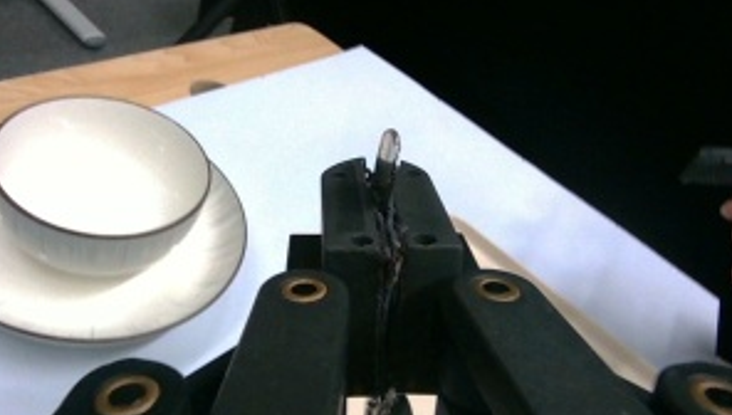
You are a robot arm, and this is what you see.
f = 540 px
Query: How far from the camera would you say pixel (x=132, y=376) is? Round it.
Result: 2 in.
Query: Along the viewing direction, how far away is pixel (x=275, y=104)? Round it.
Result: 21 in.
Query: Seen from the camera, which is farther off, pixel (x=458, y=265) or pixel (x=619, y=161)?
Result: Pixel (x=619, y=161).
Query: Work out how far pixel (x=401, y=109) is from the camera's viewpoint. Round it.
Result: 24 in.
